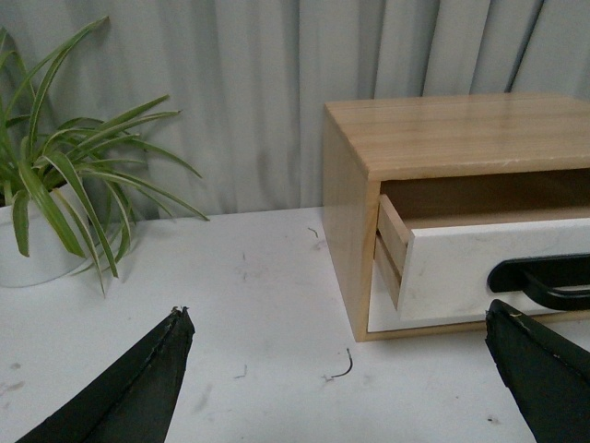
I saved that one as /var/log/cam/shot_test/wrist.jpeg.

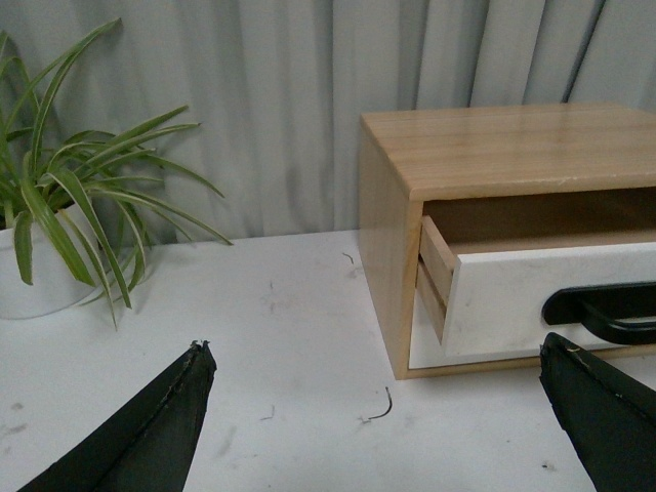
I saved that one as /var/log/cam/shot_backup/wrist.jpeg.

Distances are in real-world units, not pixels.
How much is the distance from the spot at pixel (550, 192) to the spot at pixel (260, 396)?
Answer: 31.7 cm
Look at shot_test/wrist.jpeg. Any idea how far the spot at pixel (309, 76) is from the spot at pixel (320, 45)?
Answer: 4.4 cm
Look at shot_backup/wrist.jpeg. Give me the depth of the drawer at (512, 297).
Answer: 26.0 cm
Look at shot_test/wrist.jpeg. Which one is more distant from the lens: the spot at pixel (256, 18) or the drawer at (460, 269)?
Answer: The spot at pixel (256, 18)
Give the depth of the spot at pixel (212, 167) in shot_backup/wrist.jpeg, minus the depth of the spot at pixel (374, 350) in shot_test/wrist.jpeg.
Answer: 19.3 cm
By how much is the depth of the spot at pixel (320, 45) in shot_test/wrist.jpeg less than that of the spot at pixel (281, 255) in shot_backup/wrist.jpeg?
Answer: 10.6 cm
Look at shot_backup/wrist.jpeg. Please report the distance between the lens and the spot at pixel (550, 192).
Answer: 31.2 cm
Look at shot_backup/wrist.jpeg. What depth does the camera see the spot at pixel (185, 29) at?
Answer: 50.1 cm
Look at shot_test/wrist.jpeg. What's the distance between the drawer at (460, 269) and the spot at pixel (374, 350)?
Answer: 18.3 cm
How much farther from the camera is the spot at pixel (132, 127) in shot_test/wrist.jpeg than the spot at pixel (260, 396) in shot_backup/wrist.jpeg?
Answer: 15.9 cm
